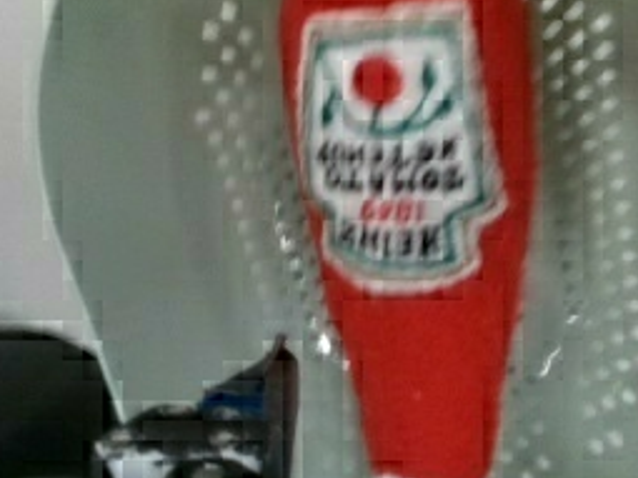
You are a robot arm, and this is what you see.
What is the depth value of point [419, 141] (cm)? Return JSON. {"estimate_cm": 20}
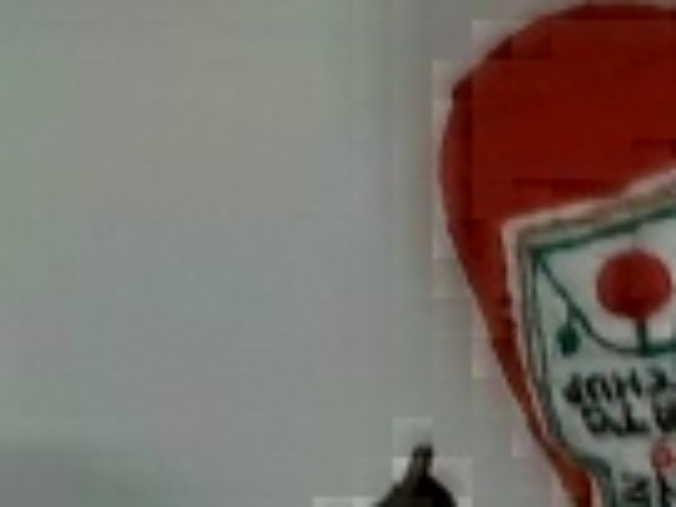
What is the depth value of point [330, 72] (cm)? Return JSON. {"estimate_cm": 32}
